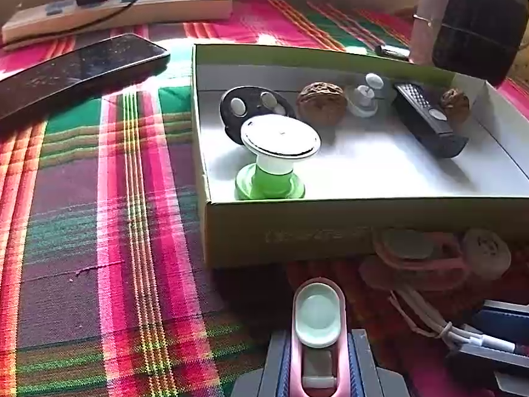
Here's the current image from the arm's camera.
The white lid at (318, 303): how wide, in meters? 0.014 meters
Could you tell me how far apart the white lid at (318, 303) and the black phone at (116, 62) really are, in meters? 0.230 meters
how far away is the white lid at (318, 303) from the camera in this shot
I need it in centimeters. 11.8 centimeters
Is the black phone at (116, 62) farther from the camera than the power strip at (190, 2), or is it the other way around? the power strip
